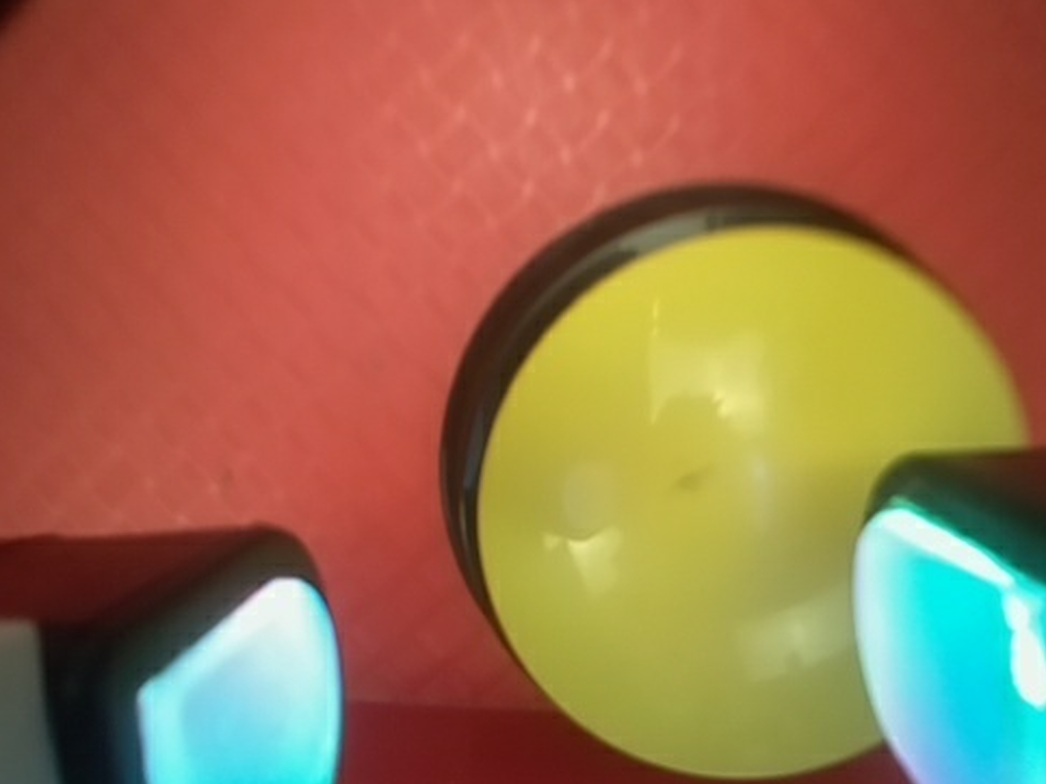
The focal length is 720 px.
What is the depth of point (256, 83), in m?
0.116
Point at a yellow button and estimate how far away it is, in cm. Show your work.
Position in the image: (694, 434)
Endpoints: (608, 741), (849, 235)
Span in pixels = √((849 − 608)² + (741 − 235)²) = 560 px
Real span ≈ 7.0 cm
Depth = focal length × real span / span in pixels = 720 × 7.0 / 560 = 9.0 cm
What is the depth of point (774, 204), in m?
0.102
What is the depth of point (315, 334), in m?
0.119
